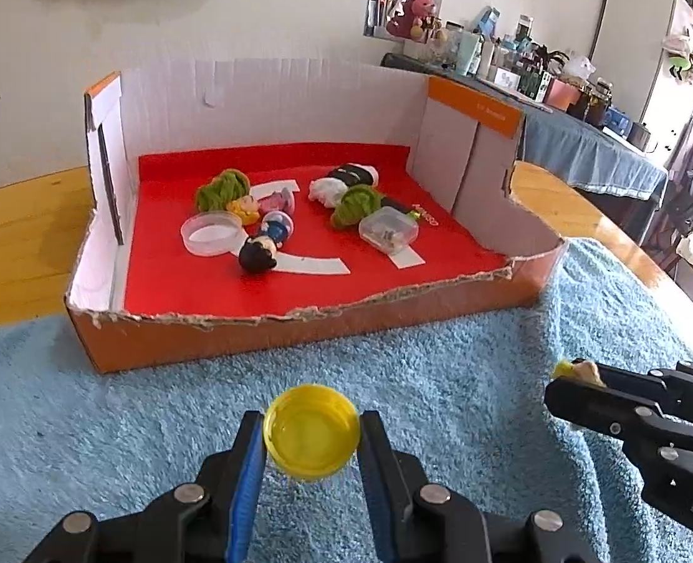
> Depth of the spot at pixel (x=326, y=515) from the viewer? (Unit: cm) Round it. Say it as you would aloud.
Thirteen centimetres
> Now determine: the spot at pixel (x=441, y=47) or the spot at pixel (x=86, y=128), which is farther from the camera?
The spot at pixel (x=441, y=47)
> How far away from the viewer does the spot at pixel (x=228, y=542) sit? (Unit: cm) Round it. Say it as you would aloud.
Six centimetres
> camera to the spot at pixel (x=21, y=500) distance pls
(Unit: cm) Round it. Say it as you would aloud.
Nine centimetres
